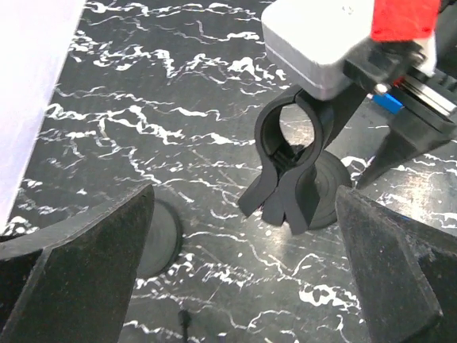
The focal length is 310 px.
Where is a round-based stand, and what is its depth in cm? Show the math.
Location: (164, 237)
Endpoints: (154, 276), (172, 209)
Apparent size = √((172 - 154)² + (276 - 209)²) = 69 px
Physical size ≈ 9.4 cm
Depth = focal length × physical size / apparent size = 310 × 9.4 / 69 = 42.2 cm
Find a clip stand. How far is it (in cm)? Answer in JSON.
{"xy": [295, 187], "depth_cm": 20.0}
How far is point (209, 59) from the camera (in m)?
0.51
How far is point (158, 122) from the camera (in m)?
0.50
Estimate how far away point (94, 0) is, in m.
0.61
